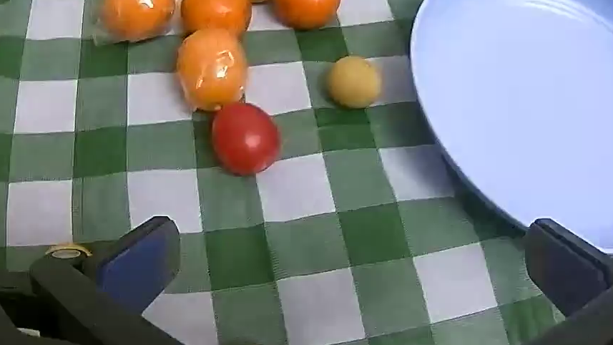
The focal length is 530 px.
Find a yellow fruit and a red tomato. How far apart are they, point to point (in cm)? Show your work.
Yellow fruit: at (352, 79), depth ≈ 26.2 cm
Red tomato: at (245, 137), depth ≈ 22.7 cm
Offset across the image ≈ 5.3 cm
Depth offset = 26.2 − 22.7 = 3.5 cm
Distance = √(offset across the image² + depth offset²) = √(5.3² + 3.5²) = 6.4 cm
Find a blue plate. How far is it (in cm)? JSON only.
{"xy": [555, 96], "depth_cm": 29.4}
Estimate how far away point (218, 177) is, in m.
0.23
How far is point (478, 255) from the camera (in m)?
0.23
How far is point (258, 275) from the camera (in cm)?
21.0
